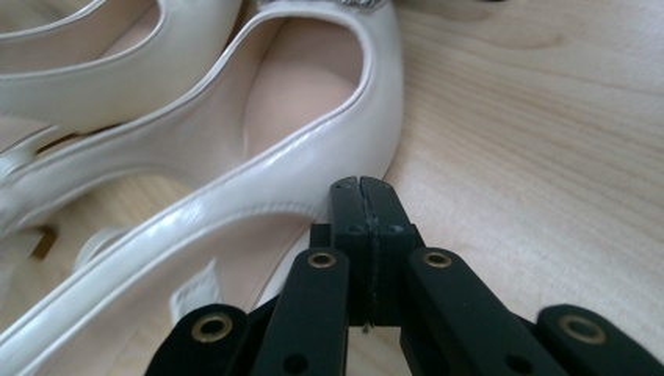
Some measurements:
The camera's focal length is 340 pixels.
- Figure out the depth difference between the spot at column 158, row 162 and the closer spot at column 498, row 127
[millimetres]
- The spot at column 158, row 162 is more remote from the camera than the spot at column 498, row 127 by 24 millimetres.
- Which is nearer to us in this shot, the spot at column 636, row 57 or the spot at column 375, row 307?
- Comparing the spot at column 636, row 57 and the spot at column 375, row 307, the smaller distance from the camera belongs to the spot at column 375, row 307.
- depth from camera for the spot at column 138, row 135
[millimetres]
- Relative to the camera, the spot at column 138, row 135 sits at a depth of 152 millimetres.
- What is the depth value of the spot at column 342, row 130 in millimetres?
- Relative to the camera, the spot at column 342, row 130 sits at a depth of 127 millimetres.
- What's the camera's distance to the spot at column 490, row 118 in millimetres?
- The distance from the camera to the spot at column 490, row 118 is 140 millimetres.
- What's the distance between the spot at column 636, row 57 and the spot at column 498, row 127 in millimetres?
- The spot at column 498, row 127 lies at a distance from the spot at column 636, row 57 of about 58 millimetres.
